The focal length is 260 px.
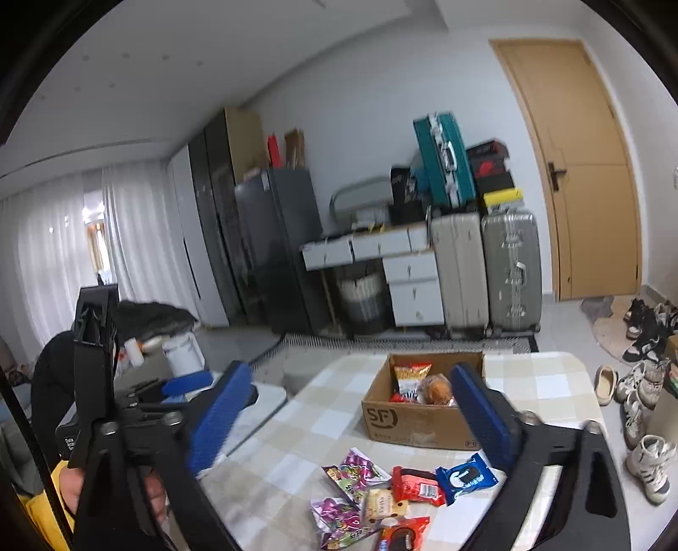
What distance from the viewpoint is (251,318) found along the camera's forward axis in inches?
102.18

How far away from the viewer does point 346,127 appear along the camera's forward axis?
191.9 cm

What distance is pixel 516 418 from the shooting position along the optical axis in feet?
0.225

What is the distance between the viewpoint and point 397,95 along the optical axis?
1.637 metres

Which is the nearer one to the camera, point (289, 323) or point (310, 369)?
point (310, 369)

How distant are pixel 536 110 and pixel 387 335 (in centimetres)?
212.3

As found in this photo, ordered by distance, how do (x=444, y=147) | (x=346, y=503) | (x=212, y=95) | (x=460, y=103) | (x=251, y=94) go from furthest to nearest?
(x=251, y=94), (x=212, y=95), (x=460, y=103), (x=444, y=147), (x=346, y=503)

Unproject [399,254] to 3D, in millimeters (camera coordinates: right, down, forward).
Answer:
(309, -252, 1615)

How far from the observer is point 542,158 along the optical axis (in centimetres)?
132.1

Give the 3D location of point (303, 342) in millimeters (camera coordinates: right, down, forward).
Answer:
(-390, 399, 2100)

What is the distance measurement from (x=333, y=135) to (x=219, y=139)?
3.833 ft

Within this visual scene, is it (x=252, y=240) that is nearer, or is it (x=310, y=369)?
(x=310, y=369)

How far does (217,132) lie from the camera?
79.19 inches

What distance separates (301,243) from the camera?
6.893 feet

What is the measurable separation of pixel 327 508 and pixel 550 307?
2.001 meters

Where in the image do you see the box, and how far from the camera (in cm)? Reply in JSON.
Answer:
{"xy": [418, 420], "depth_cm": 35.1}

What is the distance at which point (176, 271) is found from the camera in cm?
287.2

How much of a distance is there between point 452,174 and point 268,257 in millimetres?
1576
